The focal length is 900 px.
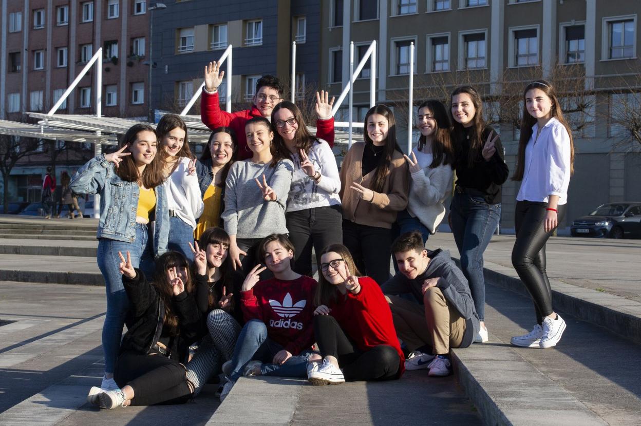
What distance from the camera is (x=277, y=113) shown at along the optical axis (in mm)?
6473

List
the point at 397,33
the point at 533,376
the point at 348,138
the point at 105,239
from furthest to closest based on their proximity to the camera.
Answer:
the point at 397,33 → the point at 348,138 → the point at 105,239 → the point at 533,376

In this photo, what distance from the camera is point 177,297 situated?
19.9 ft

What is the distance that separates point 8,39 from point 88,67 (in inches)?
1484

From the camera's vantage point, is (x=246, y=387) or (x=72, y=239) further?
(x=72, y=239)

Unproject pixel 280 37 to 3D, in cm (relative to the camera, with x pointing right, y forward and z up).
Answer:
(-219, 4944, 965)

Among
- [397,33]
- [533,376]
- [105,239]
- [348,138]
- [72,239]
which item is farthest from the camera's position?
[397,33]

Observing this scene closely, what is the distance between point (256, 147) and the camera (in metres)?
6.46

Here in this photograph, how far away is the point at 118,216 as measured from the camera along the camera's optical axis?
596 centimetres

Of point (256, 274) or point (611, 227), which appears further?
point (611, 227)

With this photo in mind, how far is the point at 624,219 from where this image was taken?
34094 millimetres

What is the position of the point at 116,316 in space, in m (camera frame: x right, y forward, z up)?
(-1.36, 5.98, -0.69)

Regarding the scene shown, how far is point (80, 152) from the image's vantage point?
180 feet

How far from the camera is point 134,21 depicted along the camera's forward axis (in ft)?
190

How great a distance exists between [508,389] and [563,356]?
154 centimetres

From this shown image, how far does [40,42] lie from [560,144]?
6208 cm

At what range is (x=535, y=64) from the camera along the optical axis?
39.6 m

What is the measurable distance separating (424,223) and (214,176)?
1.61m

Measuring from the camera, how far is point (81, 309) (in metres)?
11.4

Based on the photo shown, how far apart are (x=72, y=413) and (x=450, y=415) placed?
2274 mm

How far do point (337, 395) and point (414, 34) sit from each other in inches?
1620

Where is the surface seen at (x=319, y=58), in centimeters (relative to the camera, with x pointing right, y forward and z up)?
(-4, 4816, 827)

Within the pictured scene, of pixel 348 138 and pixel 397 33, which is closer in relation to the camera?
pixel 348 138
